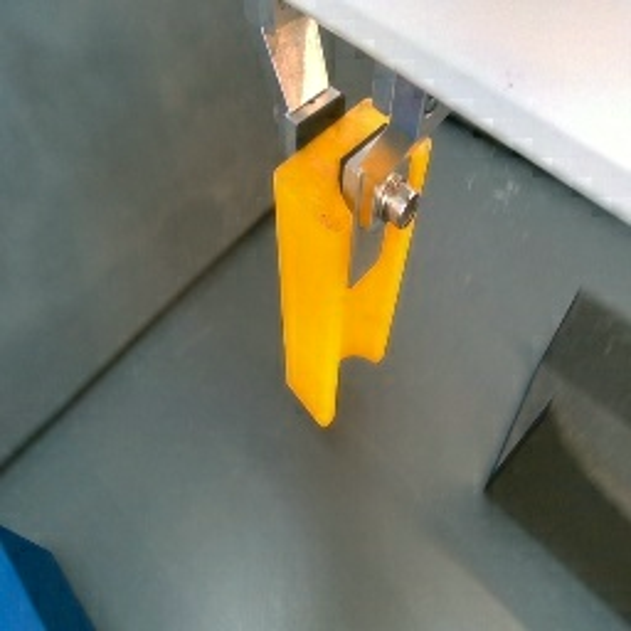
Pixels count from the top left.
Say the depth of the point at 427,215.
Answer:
12.3 inches.
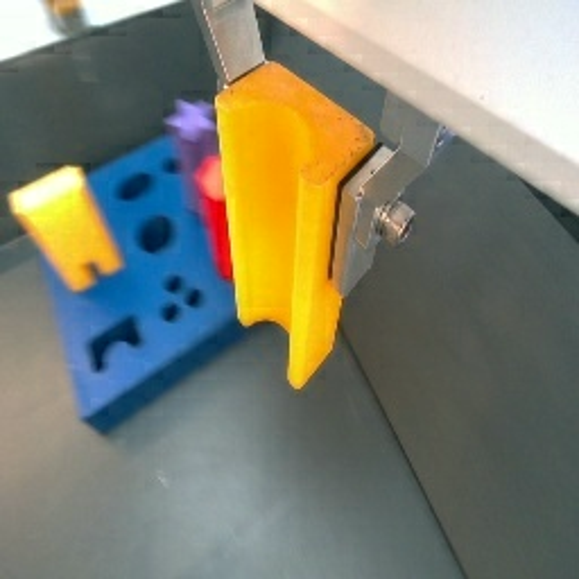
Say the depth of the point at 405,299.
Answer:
14.5 inches.
